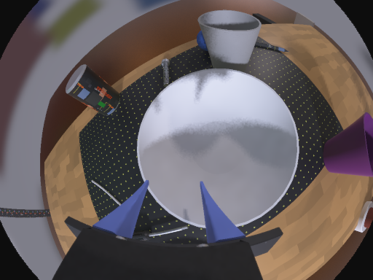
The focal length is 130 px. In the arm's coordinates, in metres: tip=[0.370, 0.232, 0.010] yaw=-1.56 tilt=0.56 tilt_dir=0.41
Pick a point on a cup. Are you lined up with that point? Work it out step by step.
Cup: at (229, 42)
Where the gripper would land: (188, 179)
Offset right in the picture ≈ 0.072 m
Offset up in the picture ≈ 0.162 m
Picture right, in the arm's axes = (cos(yaw), sin(yaw)) = (cos(-1.56), sin(-1.56)) = (0.011, -1.000)
Picture up, in the arm's axes = (-sin(yaw), cos(yaw)) = (1.000, 0.011)
Move = offset right · picture right + offset up · picture up = 0.072 · (0.011, -1.000) + 0.162 · (1.000, 0.011) = (0.163, -0.070) m
New position = tip + move = (0.370, 0.232) + (0.163, -0.070) = (0.533, 0.162) m
Length of the move = √(0.163² + (-0.070)²) = 0.177 m
Lined up (within 0.02 m)? 0.177 ≥ 0.02, so no
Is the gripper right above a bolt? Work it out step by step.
Bolt: at (165, 72)
Where the gripper would land: (188, 179)
Offset right in the picture ≈ -0.046 m
Offset up in the picture ≈ 0.199 m
Picture right, in the arm's axes = (cos(yaw), sin(yaw)) = (cos(-1.56), sin(-1.56)) = (0.011, -1.000)
Picture up, in the arm's axes = (-sin(yaw), cos(yaw)) = (1.000, 0.011)
Move = offset right · picture right + offset up · picture up = -0.046 · (0.011, -1.000) + 0.199 · (1.000, 0.011) = (0.198, 0.048) m
New position = tip + move = (0.370, 0.232) + (0.198, 0.048) = (0.568, 0.280) m
Length of the move = √(0.198² + 0.048²) = 0.204 m
Lined up (within 0.02 m)? 0.204 ≥ 0.02, so no
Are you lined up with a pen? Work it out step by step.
Pen: at (270, 47)
Where the gripper would land: (188, 179)
Offset right in the picture ≈ 0.206 m
Offset up in the picture ≈ 0.281 m
Picture right, in the arm's axes = (cos(yaw), sin(yaw)) = (cos(-1.56), sin(-1.56)) = (0.011, -1.000)
Picture up, in the arm's axes = (-sin(yaw), cos(yaw)) = (1.000, 0.011)
Move = offset right · picture right + offset up · picture up = 0.206 · (0.011, -1.000) + 0.281 · (1.000, 0.011) = (0.283, -0.203) m
New position = tip + move = (0.370, 0.232) + (0.283, -0.203) = (0.653, 0.029) m
Length of the move = √(0.283² + (-0.203)²) = 0.348 m
Lined up (within 0.02 m)? 0.348 ≥ 0.02, so no
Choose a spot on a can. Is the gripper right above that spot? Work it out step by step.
Can: at (92, 90)
Where the gripper would land: (188, 179)
Offset right in the picture ≈ -0.167 m
Offset up in the picture ≈ 0.144 m
Picture right, in the arm's axes = (cos(yaw), sin(yaw)) = (cos(-1.56), sin(-1.56)) = (0.011, -1.000)
Picture up, in the arm's axes = (-sin(yaw), cos(yaw)) = (1.000, 0.011)
Move = offset right · picture right + offset up · picture up = -0.167 · (0.011, -1.000) + 0.144 · (1.000, 0.011) = (0.142, 0.169) m
New position = tip + move = (0.370, 0.232) + (0.142, 0.169) = (0.512, 0.401) m
Length of the move = √(0.142² + 0.169²) = 0.221 m
Lined up (within 0.02 m)? 0.221 ≥ 0.02, so no
